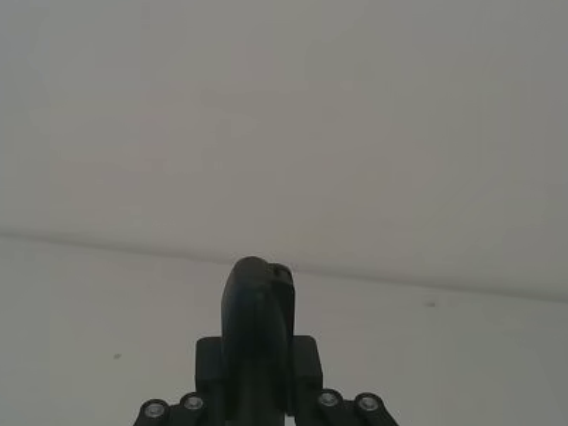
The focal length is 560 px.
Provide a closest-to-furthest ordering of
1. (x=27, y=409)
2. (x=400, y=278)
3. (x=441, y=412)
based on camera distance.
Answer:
(x=27, y=409)
(x=441, y=412)
(x=400, y=278)

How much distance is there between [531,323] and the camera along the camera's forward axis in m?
0.54

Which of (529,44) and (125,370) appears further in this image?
(529,44)

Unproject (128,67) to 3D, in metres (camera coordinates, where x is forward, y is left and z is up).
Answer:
(0.532, 0.151, 0.141)

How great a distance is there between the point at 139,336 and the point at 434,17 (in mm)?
373

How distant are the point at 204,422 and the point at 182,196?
1.521 feet

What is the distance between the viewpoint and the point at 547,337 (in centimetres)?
52.6

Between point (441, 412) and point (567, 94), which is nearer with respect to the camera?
point (441, 412)

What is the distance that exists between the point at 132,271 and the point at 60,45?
230 millimetres

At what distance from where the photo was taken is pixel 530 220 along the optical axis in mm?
575

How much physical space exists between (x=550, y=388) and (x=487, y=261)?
160 millimetres

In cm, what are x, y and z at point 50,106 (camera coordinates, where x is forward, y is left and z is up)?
(55.4, 23.9, 10.9)

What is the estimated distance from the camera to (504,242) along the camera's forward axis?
58.4 cm

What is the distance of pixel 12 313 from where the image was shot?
0.47 metres

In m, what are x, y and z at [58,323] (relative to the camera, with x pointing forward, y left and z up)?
(0.458, 0.193, -0.095)

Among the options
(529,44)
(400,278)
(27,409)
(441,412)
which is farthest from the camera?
(400,278)

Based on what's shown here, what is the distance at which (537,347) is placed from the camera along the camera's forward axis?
1.674 feet

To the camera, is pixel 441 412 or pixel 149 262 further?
pixel 149 262

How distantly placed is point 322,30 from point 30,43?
0.917 ft

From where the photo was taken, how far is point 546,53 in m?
0.51

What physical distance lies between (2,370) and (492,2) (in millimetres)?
501

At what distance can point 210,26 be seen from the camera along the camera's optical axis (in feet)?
1.68

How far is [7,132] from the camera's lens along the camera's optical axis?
0.57 meters
